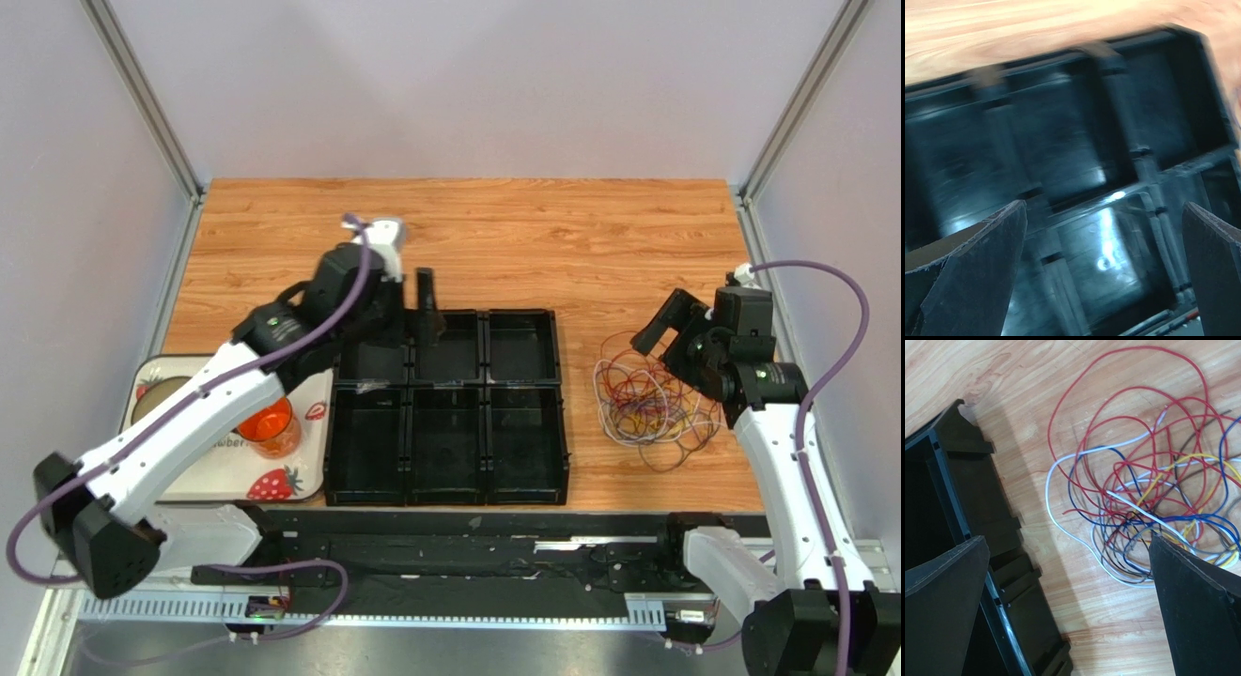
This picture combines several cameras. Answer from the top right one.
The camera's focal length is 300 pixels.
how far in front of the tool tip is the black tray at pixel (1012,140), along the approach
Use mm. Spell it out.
one hundred nineteen millimetres

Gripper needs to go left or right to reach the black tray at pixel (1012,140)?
left

